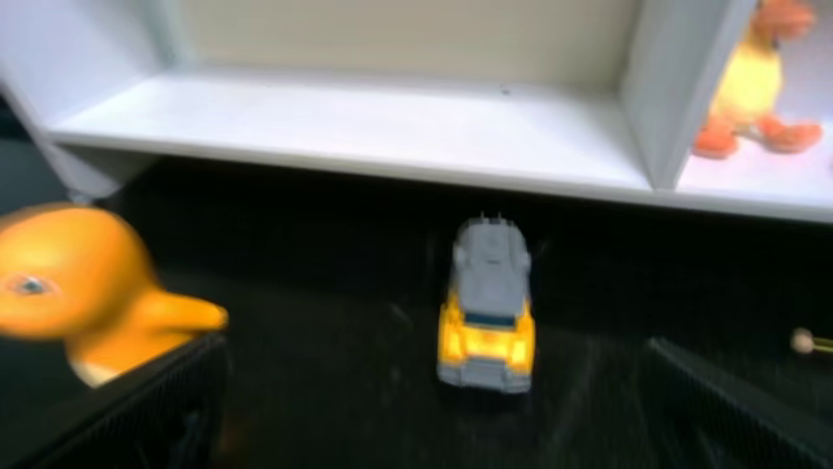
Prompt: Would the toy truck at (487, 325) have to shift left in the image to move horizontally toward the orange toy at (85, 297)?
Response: yes

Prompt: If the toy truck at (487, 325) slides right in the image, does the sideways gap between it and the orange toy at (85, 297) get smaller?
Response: no

